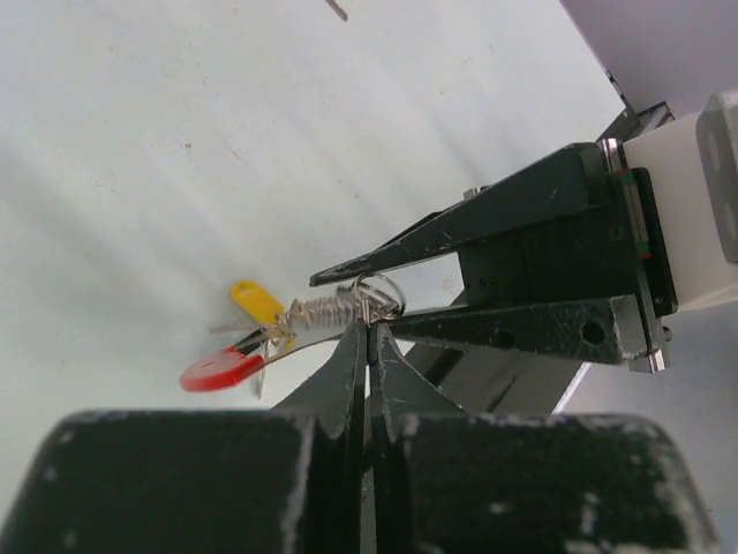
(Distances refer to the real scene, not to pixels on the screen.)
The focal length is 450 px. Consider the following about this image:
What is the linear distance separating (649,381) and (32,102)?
2.182ft

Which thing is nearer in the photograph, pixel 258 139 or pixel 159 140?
pixel 159 140

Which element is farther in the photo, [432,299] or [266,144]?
[432,299]

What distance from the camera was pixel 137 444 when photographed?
1.32 inches

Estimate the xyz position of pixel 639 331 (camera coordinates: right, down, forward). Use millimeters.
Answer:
(88, 17, 147)

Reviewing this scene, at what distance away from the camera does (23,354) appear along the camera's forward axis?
0.285 metres

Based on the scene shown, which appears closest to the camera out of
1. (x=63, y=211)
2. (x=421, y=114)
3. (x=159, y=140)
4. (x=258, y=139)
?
(x=63, y=211)

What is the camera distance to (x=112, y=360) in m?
0.306

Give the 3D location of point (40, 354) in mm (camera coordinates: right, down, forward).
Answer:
(-215, 48, 289)

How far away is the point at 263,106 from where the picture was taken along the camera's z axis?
0.383 metres

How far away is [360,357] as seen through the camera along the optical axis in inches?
4.44

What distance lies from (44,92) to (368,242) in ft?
0.867

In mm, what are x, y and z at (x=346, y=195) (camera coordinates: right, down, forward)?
(-24, -76, 403)

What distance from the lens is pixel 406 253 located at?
186 mm

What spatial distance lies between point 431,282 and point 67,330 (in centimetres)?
29.2

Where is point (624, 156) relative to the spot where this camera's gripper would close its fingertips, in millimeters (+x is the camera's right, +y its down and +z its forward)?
(91, -61, 8)

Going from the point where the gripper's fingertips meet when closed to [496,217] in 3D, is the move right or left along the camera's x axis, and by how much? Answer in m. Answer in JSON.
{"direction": "right", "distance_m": 0.049}

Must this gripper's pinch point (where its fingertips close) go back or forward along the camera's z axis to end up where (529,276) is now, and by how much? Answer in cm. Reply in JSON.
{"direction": "forward", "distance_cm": 4.2}

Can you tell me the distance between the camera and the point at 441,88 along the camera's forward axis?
0.472 m

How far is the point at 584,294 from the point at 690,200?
4.6cm

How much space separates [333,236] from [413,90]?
18.3cm

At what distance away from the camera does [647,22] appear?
600mm

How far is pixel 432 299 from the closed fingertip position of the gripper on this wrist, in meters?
0.282

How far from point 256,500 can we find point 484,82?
543 millimetres

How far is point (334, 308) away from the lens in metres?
0.197

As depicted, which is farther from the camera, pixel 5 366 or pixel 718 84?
pixel 718 84

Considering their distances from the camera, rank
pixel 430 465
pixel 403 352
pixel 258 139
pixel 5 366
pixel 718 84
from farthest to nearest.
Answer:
pixel 718 84, pixel 403 352, pixel 258 139, pixel 5 366, pixel 430 465
